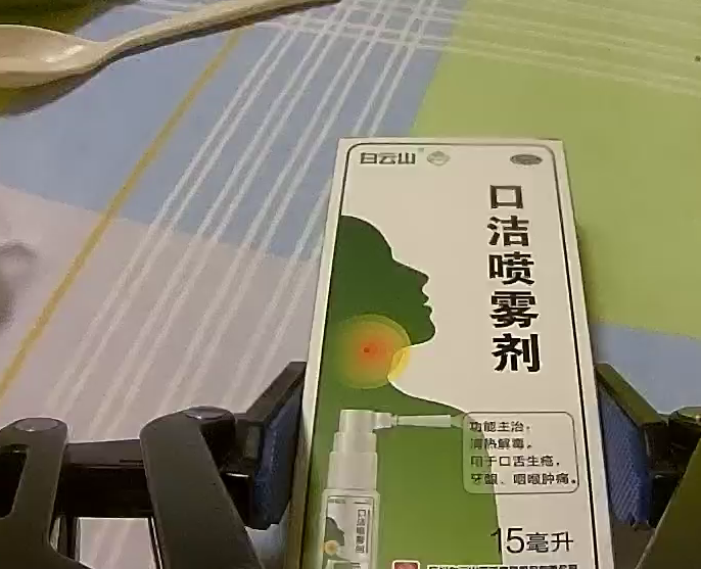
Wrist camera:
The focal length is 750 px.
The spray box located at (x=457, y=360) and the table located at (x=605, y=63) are sixteen centimetres apart.
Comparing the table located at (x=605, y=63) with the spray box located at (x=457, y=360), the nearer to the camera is the spray box.
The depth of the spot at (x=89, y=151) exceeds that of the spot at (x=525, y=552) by thirteen centimetres.
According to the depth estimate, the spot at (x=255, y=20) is twenty-seven centimetres from the camera.
